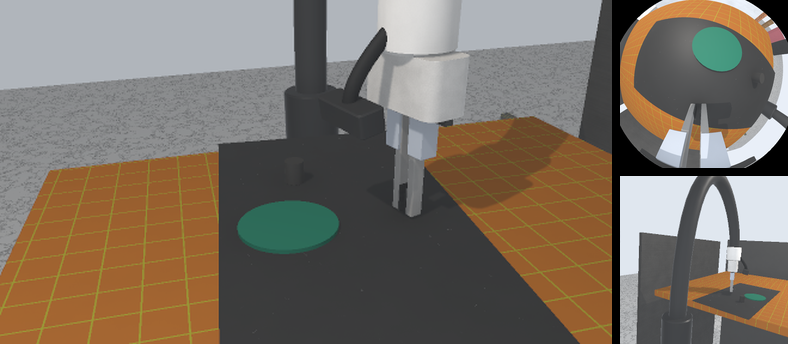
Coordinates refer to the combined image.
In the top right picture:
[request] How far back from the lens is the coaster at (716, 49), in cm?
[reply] Estimated at 8.6 cm.
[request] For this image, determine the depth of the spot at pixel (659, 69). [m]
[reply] Looks like 0.093 m.
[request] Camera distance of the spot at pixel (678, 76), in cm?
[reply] Depth: 9.7 cm.
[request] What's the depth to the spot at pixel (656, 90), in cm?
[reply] Somewhere near 10.0 cm.
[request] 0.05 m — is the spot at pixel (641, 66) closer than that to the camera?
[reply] no
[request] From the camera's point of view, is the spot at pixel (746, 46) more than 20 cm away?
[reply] no
